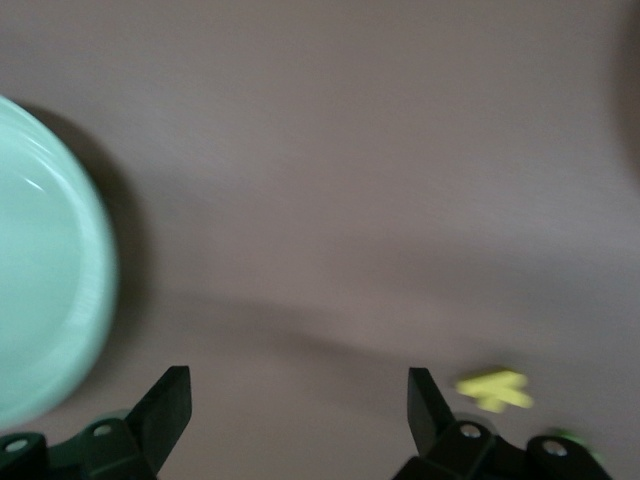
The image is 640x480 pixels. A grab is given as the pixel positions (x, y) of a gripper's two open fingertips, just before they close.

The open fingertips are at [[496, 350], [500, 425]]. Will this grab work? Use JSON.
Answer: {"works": true}

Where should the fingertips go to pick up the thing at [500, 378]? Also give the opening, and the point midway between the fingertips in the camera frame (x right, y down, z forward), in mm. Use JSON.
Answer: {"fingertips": [[489, 355], [499, 422]], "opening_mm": 42, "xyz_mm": [102, 87, 230]}

